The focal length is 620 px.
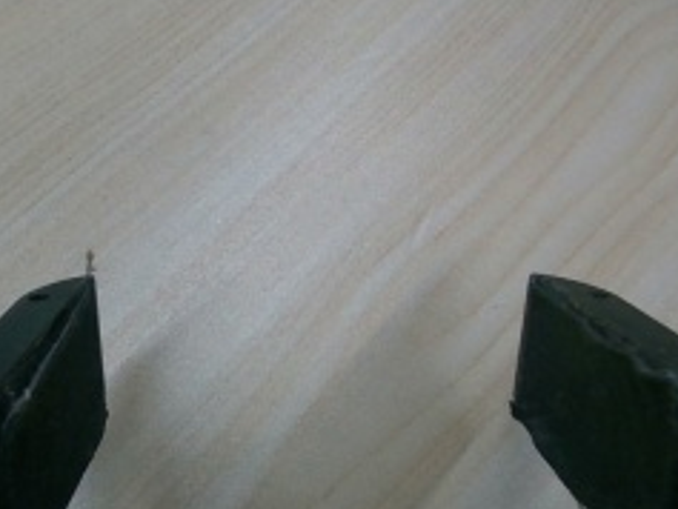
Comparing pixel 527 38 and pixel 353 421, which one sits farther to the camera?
pixel 527 38

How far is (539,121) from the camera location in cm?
14.8

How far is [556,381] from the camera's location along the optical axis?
8.8 cm

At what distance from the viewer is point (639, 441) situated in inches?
2.87

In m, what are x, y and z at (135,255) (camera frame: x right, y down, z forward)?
(-0.041, 0.000, 0.121)

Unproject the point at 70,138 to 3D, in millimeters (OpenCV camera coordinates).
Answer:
(-58, -25, 129)

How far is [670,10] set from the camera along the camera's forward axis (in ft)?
0.551

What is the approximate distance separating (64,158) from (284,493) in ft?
0.268

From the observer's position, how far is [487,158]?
0.465 feet

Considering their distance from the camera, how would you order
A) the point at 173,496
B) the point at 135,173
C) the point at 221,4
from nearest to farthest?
the point at 173,496
the point at 135,173
the point at 221,4

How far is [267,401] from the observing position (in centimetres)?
11.4

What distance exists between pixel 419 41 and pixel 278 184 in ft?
0.172

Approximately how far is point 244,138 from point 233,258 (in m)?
0.029

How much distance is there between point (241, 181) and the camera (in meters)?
0.131

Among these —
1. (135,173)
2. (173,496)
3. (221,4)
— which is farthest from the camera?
(221,4)

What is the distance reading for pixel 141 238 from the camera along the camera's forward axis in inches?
4.83

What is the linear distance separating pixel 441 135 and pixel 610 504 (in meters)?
0.086

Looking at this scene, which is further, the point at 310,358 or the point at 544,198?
the point at 544,198

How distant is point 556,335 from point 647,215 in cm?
6.8

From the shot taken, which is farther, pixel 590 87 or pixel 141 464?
pixel 590 87

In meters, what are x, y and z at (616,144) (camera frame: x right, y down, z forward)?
(0.062, -0.025, 0.148)

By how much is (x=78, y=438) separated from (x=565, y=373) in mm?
66

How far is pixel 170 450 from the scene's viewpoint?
107 millimetres
